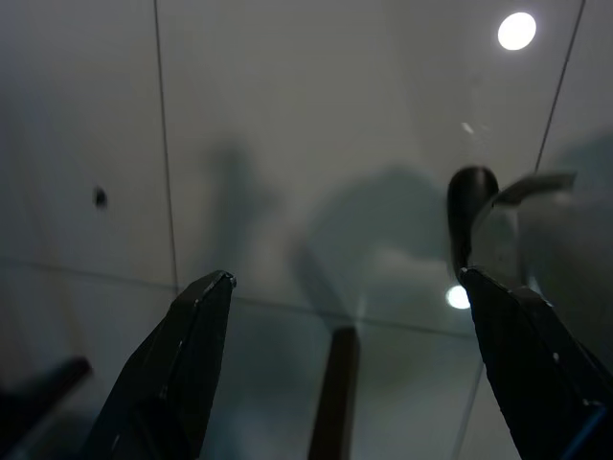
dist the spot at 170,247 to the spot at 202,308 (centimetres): 67.3
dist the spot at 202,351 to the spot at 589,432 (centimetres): 7.2
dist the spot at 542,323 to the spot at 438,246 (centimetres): 52.8
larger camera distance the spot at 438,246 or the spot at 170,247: spot at 170,247
